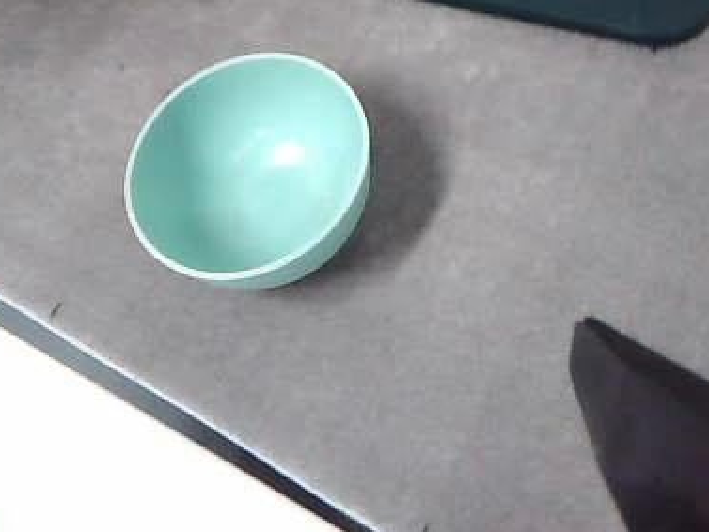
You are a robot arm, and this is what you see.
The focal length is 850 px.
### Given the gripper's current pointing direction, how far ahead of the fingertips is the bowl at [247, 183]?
0.307 m.

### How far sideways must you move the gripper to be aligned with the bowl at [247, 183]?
Left by 0.007 m.

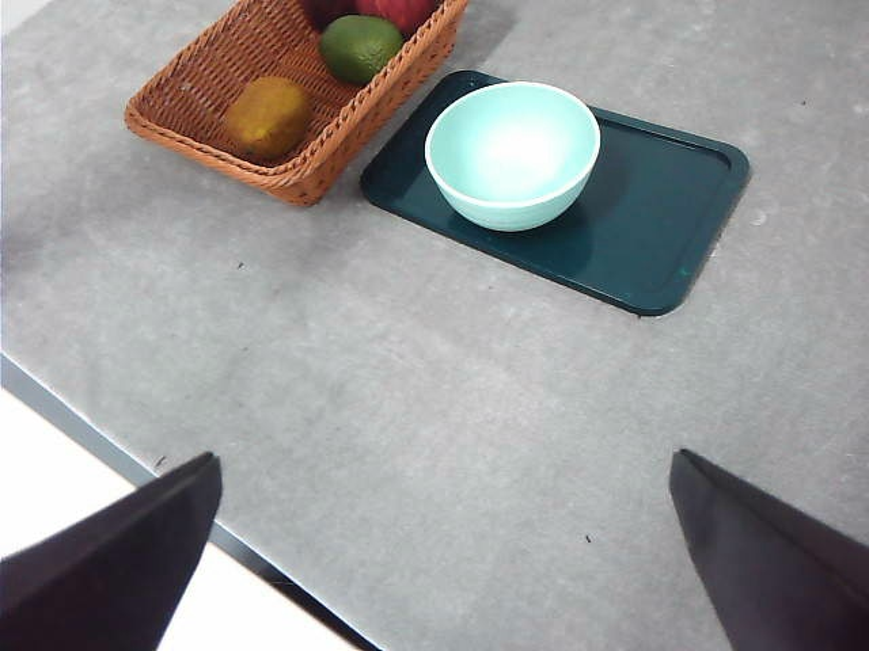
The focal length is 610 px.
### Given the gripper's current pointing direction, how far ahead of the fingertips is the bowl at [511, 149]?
0.386 m.

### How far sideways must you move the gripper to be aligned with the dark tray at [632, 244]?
Right by 0.132 m.

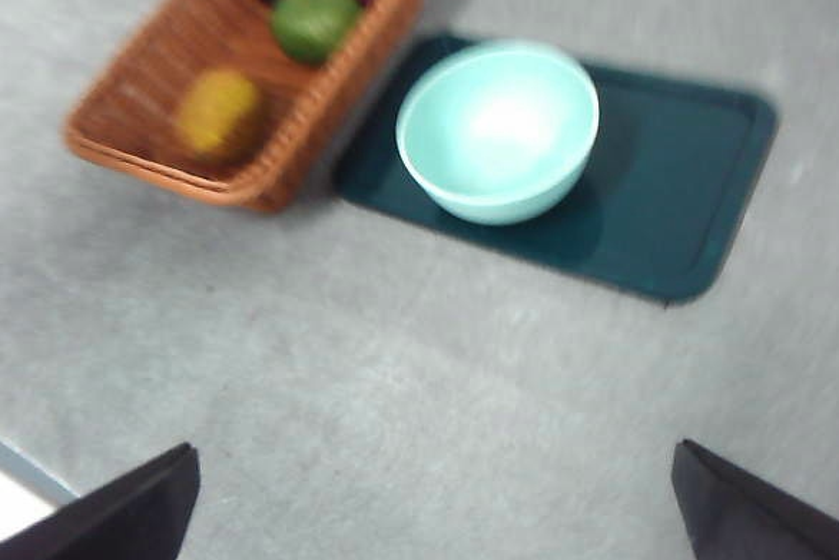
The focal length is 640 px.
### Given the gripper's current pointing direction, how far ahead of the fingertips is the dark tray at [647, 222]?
0.281 m.

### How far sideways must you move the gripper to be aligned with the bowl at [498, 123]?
Right by 0.042 m.

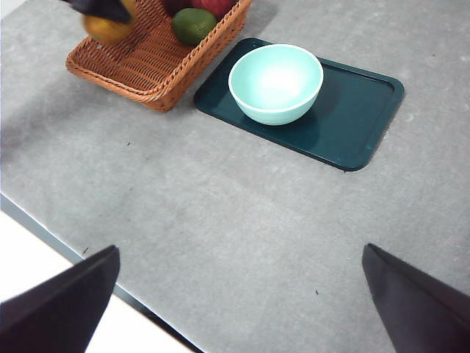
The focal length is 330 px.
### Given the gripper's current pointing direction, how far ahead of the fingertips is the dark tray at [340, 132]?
0.319 m.

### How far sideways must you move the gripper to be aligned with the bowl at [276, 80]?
Right by 0.051 m.

